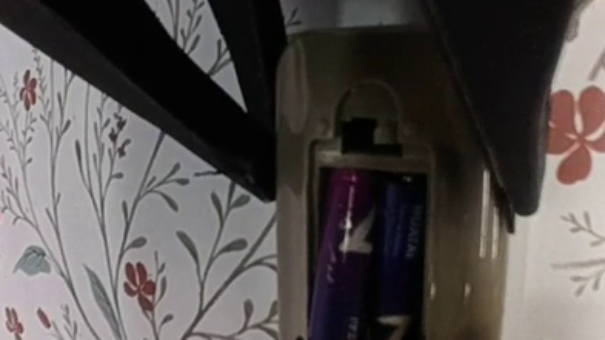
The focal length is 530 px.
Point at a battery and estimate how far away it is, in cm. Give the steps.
Pixel: (342, 282)
Edge pixels: (314, 283), (369, 288)
Size in the image = sqrt((369 - 314)**2 + (288 - 283)**2) = 55 px
Actual size ~ 1.0 cm
Depth = focal length * actual size / size in the image = 530 * 1.0 / 55 = 9.6 cm
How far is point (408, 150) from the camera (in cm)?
9.3
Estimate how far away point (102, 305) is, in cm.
15.8
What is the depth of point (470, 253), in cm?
8.9
